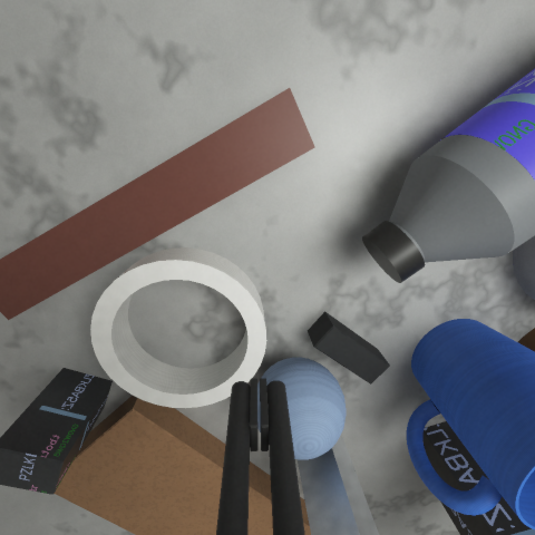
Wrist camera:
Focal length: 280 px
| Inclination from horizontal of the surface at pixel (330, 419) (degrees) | 38 |
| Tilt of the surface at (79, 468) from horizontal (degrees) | 0 |
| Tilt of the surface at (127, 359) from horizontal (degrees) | 90 |
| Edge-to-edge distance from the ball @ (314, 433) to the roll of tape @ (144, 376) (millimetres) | 6 |
